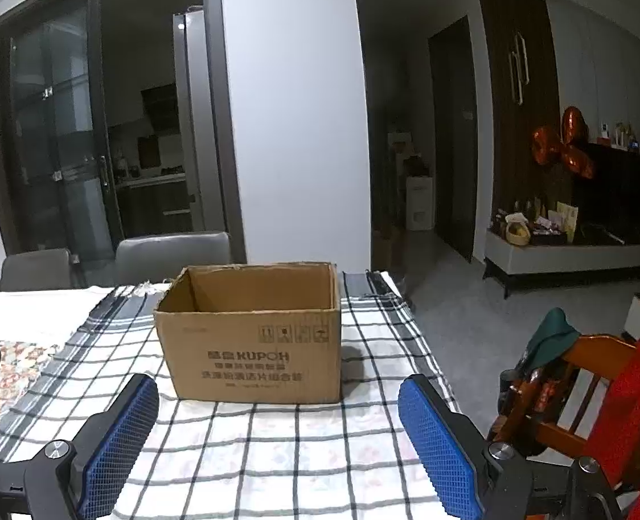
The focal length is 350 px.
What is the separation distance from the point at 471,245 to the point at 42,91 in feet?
10.863

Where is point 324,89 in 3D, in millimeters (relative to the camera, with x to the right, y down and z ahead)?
(35, -741, 1400)

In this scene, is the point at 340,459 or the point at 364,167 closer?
the point at 340,459

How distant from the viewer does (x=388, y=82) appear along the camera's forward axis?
11.290ft

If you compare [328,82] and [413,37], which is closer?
[328,82]

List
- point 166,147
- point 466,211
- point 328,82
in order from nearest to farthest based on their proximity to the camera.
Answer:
1. point 328,82
2. point 466,211
3. point 166,147

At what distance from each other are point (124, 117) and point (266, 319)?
391.7 cm

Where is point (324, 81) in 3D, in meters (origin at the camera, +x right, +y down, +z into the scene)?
(0.038, -0.773, 1.388)

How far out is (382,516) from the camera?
0.924ft

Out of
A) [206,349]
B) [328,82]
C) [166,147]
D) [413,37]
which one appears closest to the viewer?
[206,349]

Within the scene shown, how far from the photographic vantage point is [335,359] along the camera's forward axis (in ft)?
1.370

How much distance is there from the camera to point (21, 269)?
857mm

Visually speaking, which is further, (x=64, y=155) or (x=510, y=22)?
(x=510, y=22)

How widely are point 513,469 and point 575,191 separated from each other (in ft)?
9.715

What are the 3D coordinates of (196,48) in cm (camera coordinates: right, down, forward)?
(-57.9, -106.8, 143.9)

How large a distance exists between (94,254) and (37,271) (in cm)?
94.3

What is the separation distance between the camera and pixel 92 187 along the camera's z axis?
157.8cm

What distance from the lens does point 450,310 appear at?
2127 millimetres

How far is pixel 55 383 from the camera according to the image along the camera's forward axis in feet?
1.495

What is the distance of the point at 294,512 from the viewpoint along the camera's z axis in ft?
0.951

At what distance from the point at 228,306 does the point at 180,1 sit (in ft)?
11.112

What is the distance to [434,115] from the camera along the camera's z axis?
333.6 cm

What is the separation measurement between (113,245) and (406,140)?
3.121 metres
